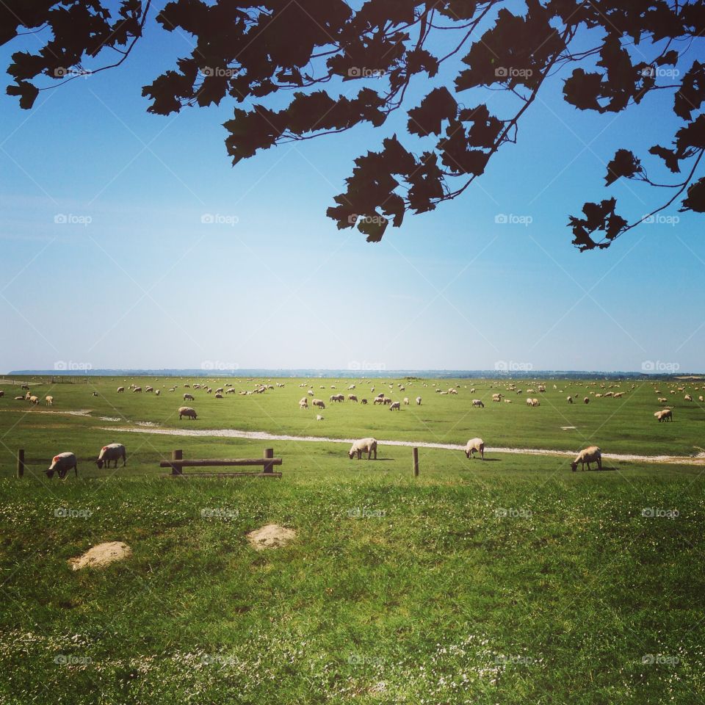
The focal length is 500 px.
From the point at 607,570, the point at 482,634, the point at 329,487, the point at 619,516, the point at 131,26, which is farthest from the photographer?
the point at 329,487

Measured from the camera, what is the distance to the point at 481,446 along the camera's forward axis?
121ft

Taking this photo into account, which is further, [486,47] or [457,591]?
[457,591]

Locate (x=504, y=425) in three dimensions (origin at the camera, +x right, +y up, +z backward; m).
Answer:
(17.16, -8.27, -56.22)

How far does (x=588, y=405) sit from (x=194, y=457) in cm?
6582

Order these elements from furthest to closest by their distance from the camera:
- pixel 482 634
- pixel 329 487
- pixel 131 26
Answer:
pixel 329 487
pixel 482 634
pixel 131 26

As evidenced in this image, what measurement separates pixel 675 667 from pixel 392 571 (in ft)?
25.4

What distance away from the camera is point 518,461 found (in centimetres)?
3550

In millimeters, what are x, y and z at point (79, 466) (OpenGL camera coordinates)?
(-17825, -7461, -32469)

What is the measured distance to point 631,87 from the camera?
5.25 m

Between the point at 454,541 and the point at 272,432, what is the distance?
118 ft

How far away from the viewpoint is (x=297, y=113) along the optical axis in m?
4.51

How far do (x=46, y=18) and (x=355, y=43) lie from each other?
2.57 m

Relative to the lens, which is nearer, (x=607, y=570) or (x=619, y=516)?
(x=607, y=570)

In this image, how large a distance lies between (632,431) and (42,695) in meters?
54.6

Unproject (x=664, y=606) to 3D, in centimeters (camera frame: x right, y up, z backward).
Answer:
(858, -698, -1368)

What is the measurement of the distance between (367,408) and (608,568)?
58701 mm

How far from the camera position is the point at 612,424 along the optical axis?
187ft

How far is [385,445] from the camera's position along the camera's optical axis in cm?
4425

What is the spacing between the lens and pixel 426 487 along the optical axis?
22.5m

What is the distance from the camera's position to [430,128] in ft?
15.6

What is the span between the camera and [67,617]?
14203mm
